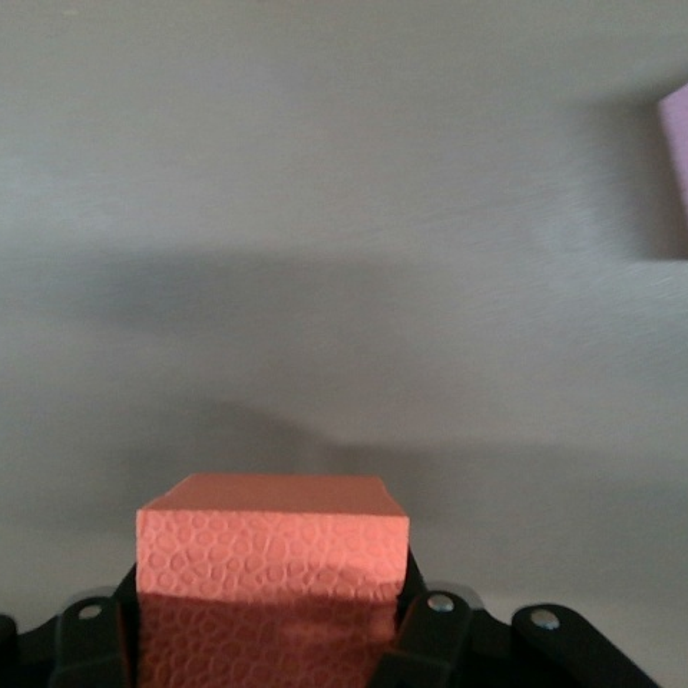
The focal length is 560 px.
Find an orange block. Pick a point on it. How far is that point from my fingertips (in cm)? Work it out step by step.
Where the fingertips would meet: pixel (280, 548), depth ≈ 16.4 cm
Orange block: pixel (271, 576), depth ≈ 11.9 cm
Forward = object depth - fingertip depth = 11.9 - 16.4 = -4.5 cm
Right of the fingertips ≈ 0.1 cm
Down from the fingertips ≈ -1.0 cm
Total distance = sqrt(forward^2 + right^2 + down^2) = sqrt((-4.5)^2 + 0.1^2 + (-1.0)^2) = 4.6 cm
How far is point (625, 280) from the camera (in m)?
0.209
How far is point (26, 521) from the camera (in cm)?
26.4
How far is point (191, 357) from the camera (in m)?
0.240
